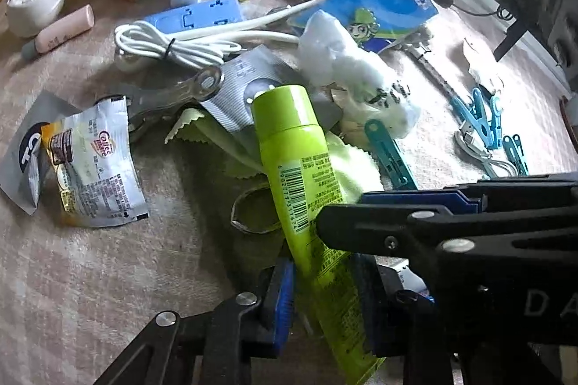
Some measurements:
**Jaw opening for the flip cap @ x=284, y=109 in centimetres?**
Close to 2.5 cm.

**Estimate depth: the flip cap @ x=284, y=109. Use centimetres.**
Somewhere near 10.6 cm.

